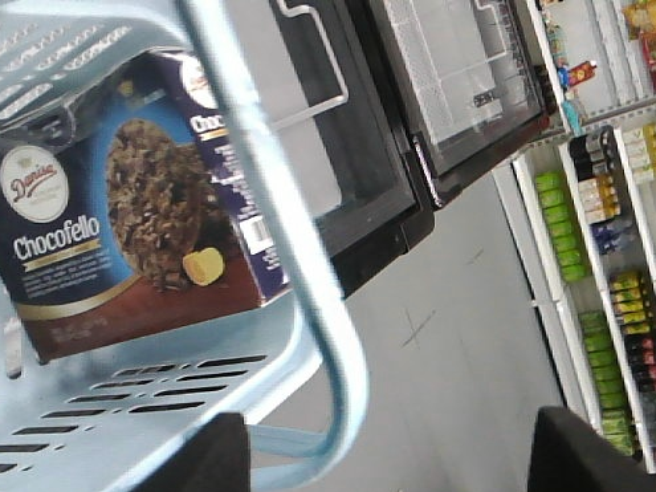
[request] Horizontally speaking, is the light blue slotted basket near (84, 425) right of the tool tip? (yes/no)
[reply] No.
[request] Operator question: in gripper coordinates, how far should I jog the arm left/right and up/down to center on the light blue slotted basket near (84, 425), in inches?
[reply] Left by 5.5in, down by 3.9in.
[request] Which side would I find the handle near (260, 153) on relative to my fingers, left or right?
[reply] Left.
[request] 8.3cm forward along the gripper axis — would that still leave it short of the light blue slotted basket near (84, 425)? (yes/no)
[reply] Yes.
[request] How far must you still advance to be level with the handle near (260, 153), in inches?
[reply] 2.6in.
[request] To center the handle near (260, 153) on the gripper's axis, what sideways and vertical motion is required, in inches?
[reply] Left by 1.3in, up by 1.7in.
